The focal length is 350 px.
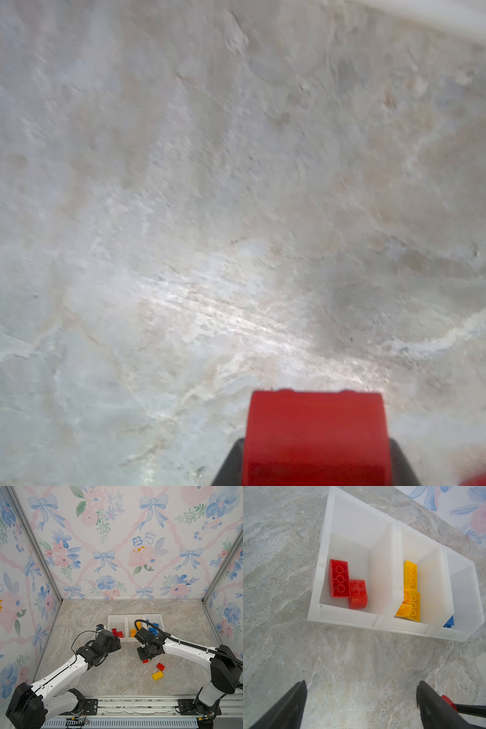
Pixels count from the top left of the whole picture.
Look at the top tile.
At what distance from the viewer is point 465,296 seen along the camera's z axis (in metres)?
0.133

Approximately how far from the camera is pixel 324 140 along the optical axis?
0.141m

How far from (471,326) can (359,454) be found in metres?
0.099

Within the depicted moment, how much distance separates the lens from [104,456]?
20.2 centimetres

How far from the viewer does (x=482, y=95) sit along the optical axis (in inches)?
4.71

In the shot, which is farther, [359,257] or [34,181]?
[34,181]

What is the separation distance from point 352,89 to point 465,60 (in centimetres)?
4.3

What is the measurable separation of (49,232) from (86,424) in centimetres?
9.4

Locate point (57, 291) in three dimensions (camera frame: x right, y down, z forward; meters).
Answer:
(-0.085, 0.023, 0.192)

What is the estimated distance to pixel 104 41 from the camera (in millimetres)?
162

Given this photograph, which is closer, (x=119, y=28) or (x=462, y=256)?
(x=462, y=256)

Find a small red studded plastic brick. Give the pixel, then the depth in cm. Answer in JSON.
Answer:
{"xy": [315, 449], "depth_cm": 7.1}

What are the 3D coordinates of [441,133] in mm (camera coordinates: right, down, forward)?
(77, -40, 126)

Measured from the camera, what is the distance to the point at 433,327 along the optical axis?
13.9cm

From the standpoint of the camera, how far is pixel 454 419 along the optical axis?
0.142m

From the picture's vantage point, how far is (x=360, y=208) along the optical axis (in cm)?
14.1

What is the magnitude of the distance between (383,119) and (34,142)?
0.151 meters

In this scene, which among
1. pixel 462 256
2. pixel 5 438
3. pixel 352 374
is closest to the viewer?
pixel 462 256
